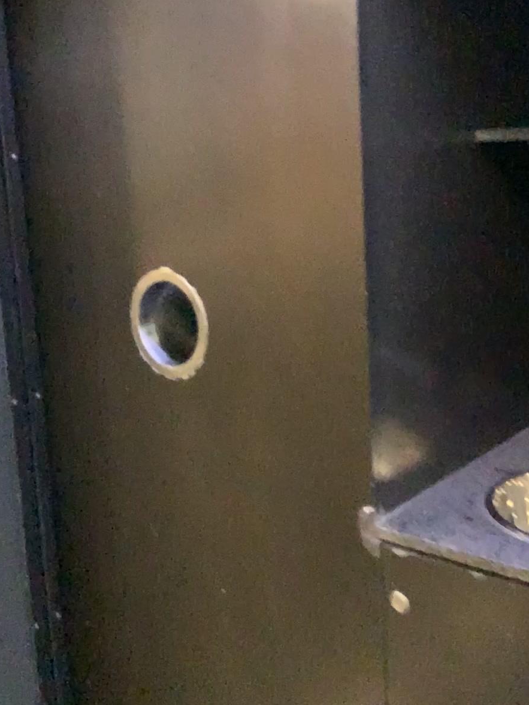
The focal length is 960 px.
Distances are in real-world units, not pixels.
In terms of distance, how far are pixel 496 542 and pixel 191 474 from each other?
1.77ft

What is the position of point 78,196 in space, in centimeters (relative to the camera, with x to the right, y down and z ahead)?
(-33, -28, 170)

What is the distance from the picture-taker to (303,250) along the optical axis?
1.39 metres

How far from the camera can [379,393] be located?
4.48 feet

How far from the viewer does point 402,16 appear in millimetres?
1302

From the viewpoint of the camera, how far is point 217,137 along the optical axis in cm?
145

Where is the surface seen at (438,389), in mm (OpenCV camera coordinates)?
(270, 57, 1494)

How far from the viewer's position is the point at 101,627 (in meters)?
1.91

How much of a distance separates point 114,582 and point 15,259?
0.64 m

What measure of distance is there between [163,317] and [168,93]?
1.29 feet

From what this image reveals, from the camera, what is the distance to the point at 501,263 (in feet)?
5.32

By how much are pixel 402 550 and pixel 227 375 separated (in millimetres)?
390

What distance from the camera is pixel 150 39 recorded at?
1.50m

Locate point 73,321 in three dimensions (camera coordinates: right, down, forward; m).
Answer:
(-0.35, -0.06, 1.79)

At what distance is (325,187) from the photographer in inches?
52.6

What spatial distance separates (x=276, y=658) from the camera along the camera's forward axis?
1.61 m
